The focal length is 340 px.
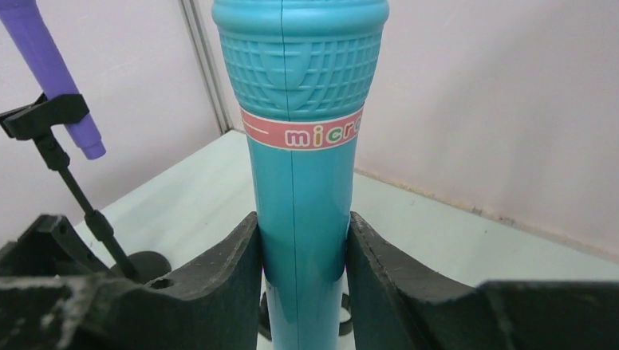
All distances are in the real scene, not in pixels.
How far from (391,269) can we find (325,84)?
0.048m

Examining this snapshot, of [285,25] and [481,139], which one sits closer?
[285,25]

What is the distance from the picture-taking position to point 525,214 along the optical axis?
21.76 inches

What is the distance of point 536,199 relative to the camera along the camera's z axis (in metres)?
0.529

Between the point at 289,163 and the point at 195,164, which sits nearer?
the point at 289,163

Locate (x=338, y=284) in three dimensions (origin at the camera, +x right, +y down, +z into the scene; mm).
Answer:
(11, 42, 131)

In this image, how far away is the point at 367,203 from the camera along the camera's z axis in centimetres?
62.7

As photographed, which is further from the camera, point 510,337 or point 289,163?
point 289,163

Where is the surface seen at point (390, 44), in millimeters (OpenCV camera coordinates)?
(126, -205, 540)

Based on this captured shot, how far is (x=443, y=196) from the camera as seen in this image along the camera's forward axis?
24.89 inches

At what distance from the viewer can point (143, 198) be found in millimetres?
724

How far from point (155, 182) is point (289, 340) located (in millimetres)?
711

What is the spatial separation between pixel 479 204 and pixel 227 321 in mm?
608

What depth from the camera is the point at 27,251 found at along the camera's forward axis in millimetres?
239

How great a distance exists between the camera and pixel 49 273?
0.261 meters

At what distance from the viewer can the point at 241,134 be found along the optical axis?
0.900 meters

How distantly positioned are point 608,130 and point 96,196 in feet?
2.986
